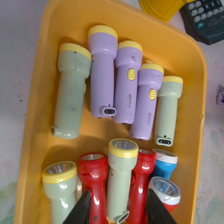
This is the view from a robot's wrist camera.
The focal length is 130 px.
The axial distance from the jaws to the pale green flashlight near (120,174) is 7.0 centimeters.
